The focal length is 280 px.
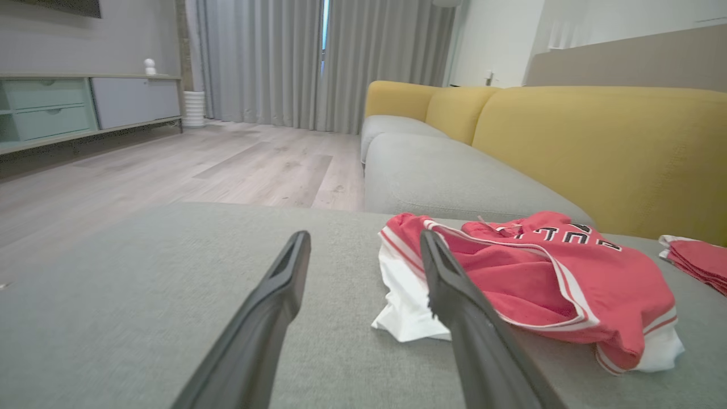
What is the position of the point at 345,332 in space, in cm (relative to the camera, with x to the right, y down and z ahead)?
(-1.5, 9.5, 22.8)

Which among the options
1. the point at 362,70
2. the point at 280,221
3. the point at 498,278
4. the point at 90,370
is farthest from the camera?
the point at 362,70

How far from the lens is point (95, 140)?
2060mm

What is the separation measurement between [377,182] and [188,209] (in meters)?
0.558

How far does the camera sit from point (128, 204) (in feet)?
3.996

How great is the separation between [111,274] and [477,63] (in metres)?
2.883

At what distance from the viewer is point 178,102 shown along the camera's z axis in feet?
8.184

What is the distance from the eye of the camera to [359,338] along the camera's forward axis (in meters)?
0.225

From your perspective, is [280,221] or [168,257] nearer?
[168,257]

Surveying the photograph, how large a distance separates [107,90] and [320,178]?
1.502 m

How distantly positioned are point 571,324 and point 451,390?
0.102 metres

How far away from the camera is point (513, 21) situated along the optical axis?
1.871 meters

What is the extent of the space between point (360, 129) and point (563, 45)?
241.6 cm

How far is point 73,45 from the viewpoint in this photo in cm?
178.2

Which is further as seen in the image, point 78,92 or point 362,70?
point 362,70

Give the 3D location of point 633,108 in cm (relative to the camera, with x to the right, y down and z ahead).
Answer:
(70.3, -28.4, 69.0)

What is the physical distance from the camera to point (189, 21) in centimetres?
303.5

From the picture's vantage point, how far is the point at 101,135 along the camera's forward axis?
219.1 cm

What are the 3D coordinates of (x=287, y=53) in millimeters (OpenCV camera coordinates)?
(-920, -1977, 3319)

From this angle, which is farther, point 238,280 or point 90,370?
point 238,280

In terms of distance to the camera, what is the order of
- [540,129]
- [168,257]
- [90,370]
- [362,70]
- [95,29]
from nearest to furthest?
[90,370], [168,257], [540,129], [95,29], [362,70]

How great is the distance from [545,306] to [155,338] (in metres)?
0.327

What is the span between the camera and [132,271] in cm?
27.7
